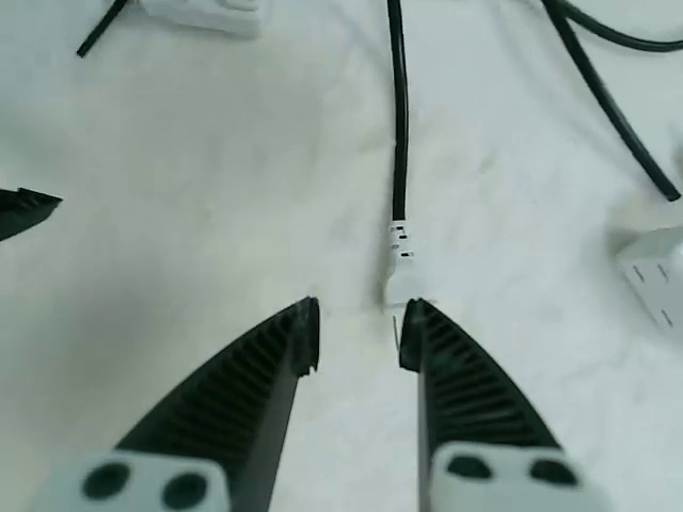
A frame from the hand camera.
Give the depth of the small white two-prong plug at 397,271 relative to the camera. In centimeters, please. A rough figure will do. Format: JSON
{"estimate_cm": 20}
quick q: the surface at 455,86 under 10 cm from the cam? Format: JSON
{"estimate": false}
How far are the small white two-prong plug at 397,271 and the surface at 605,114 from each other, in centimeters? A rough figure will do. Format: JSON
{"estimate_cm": 11}
